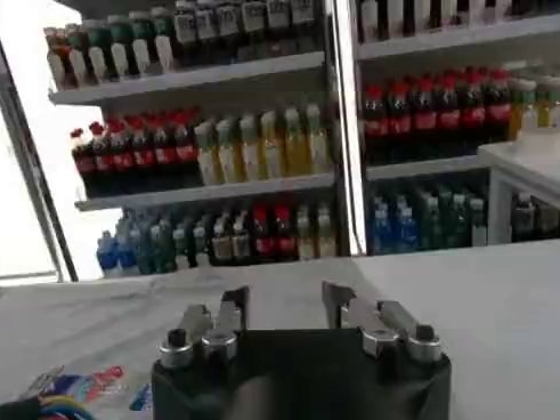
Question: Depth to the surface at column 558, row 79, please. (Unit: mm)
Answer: Approx. 1075 mm.

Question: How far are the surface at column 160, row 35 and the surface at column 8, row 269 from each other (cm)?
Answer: Approx. 189 cm.

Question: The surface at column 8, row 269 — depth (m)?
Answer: Approx. 2.24 m.

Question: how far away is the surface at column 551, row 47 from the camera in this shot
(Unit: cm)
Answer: Approx. 134 cm.

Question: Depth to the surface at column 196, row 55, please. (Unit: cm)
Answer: Approx. 119 cm.

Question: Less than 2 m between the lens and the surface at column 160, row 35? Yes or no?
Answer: Yes.

